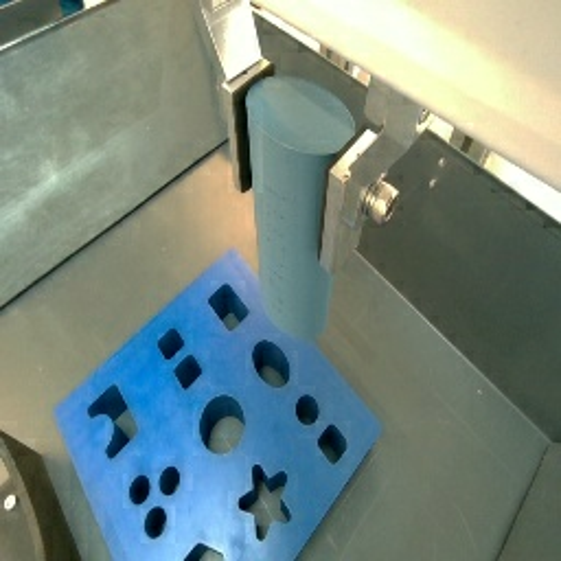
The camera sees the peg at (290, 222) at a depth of 5.3 inches.
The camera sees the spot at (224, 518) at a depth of 11.6 inches.
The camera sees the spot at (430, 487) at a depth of 13.8 inches.
